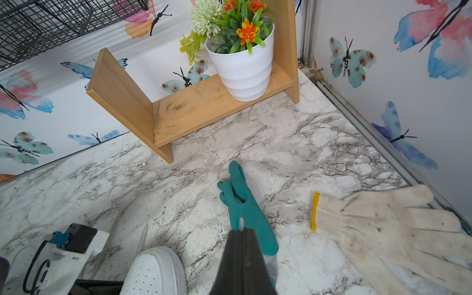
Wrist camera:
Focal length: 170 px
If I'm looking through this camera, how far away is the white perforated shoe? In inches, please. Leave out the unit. 10.1
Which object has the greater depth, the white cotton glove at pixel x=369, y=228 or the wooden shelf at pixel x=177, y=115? wooden shelf
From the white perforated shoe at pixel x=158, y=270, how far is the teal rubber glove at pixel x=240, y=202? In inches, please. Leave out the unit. 6.3
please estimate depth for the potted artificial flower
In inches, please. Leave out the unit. 10.7
